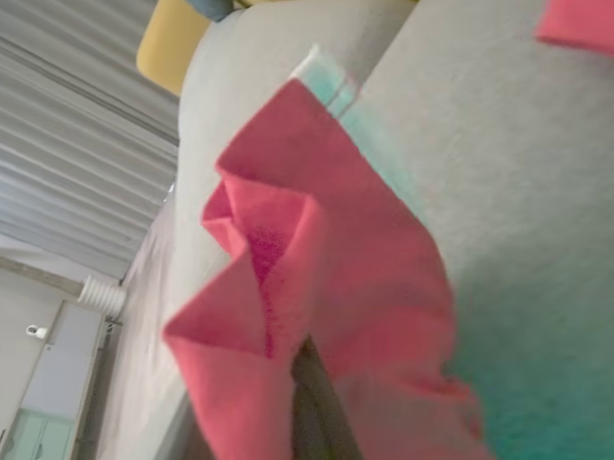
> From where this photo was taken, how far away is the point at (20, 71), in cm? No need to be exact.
Approx. 307 cm.
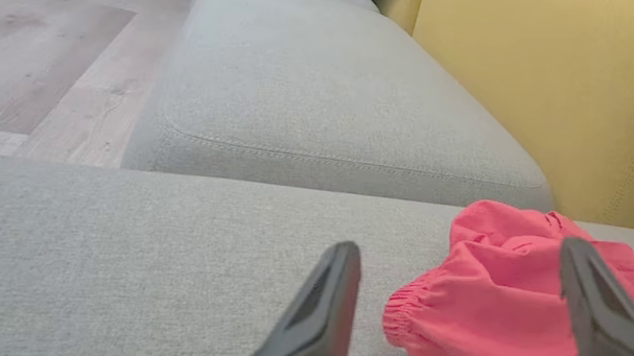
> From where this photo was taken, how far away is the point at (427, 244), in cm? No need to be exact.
Approx. 39 cm.
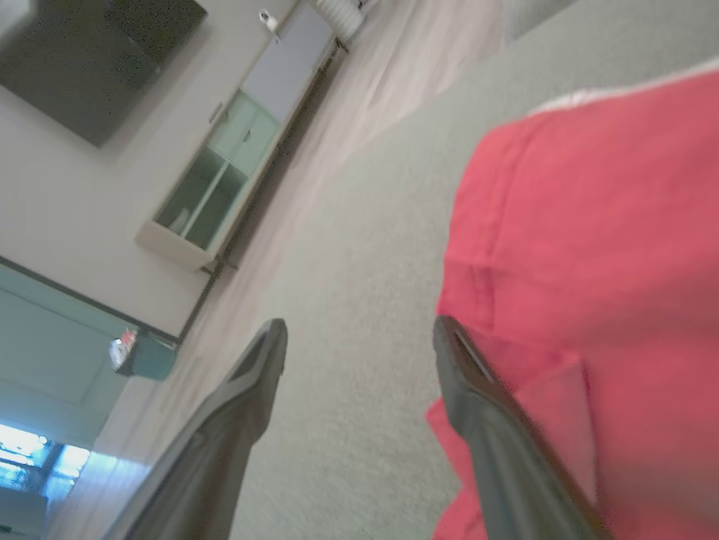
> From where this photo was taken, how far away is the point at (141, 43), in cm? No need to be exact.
Approx. 215 cm.
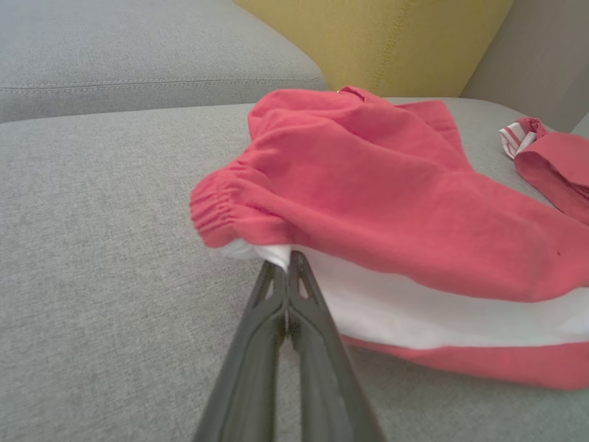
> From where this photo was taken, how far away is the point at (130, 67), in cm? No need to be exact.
Approx. 40 cm.
